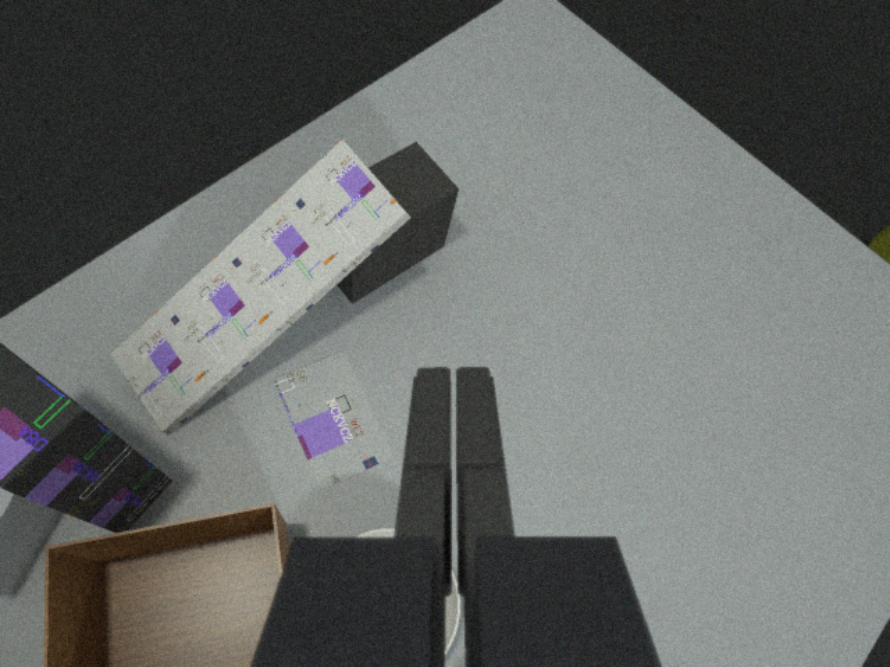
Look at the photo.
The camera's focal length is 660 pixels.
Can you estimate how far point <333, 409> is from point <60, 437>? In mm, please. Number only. 201
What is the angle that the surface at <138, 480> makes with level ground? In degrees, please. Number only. 90
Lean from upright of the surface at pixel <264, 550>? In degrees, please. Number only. 90
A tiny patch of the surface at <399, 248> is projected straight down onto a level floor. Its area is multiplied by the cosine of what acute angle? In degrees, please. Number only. 90
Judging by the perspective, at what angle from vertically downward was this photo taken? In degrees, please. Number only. 25
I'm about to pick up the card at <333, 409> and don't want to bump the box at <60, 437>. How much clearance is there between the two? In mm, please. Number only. 83
